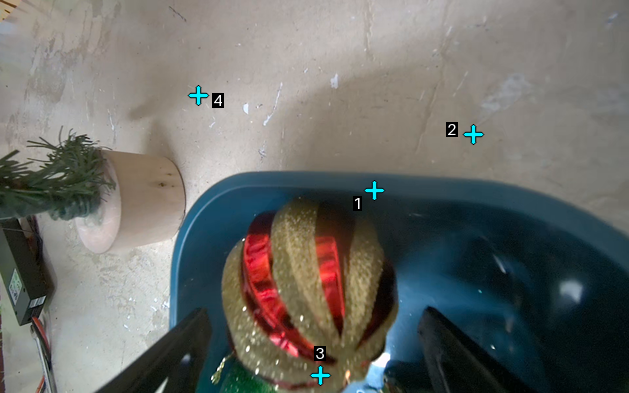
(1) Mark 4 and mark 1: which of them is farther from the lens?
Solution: mark 4
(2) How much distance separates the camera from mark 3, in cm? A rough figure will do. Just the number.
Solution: 7
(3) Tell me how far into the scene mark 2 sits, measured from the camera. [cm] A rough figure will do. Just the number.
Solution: 11
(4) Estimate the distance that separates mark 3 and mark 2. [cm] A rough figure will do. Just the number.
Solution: 12
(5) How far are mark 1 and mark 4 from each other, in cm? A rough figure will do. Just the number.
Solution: 19
